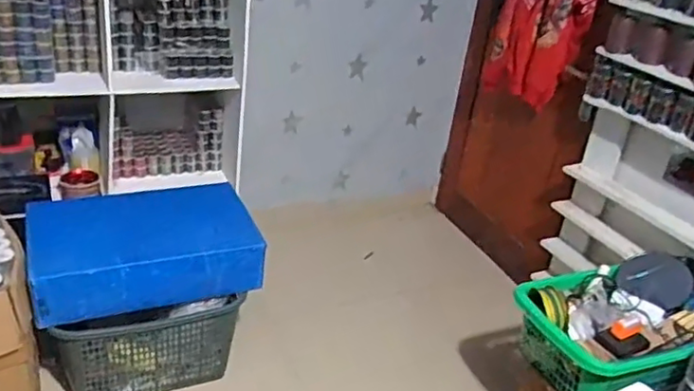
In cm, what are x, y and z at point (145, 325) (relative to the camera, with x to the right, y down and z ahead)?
(-57.2, 37.0, 176.9)

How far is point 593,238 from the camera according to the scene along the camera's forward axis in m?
2.205

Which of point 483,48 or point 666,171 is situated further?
point 483,48

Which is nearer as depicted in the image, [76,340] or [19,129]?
[76,340]

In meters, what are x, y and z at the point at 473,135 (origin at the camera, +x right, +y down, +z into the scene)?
(0.549, -0.261, 2.703)

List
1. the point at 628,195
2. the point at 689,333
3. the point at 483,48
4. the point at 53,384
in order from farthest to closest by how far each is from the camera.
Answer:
the point at 483,48
the point at 628,195
the point at 53,384
the point at 689,333

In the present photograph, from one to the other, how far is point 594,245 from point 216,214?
1.326 meters

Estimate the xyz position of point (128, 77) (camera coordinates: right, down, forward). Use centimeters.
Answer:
(-75.5, -40.8, 215.1)

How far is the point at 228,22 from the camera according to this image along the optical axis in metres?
2.093

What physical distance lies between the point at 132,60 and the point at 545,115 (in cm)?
148.3

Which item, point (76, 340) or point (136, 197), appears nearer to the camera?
point (76, 340)

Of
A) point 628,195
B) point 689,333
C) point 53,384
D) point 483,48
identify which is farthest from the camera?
point 483,48

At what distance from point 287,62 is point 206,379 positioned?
1.303 m

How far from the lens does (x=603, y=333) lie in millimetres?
1625

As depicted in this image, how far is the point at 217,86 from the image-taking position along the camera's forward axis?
7.186 feet

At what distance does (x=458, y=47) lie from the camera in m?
2.822

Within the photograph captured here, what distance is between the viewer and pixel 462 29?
2.788 meters

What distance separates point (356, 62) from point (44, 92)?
1.295 m

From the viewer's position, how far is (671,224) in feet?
6.515

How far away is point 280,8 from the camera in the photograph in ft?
8.164

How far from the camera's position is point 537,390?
166.0cm

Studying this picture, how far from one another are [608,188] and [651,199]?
14.4 cm

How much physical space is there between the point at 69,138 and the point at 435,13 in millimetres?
1578
